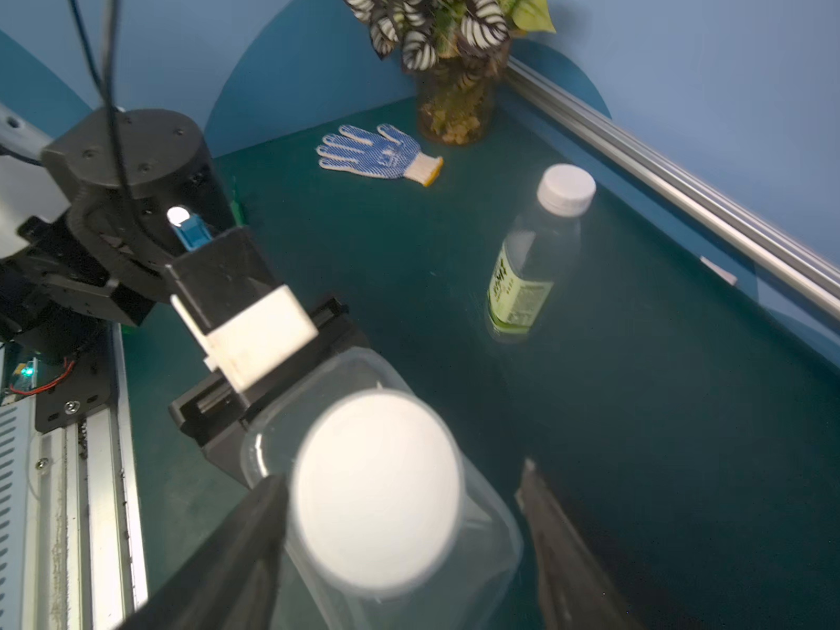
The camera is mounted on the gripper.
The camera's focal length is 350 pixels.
How far are the tips of the gripper jaws from the slim bottle at pixel (x=541, y=248)? In meters, please.
Answer: 0.262 m
how far forward along the tool axis is the white cap at pixel (x=565, y=193) relative to the finger tips
In meters, please.
Answer: 0.220 m
Compared with the jaws, is the white cap at pixel (x=565, y=193) on the left or the right?
Answer: Right
As seen by the hand camera, should the hand move up or down to line up on the white cap at pixel (x=565, y=193)?
Answer: Up
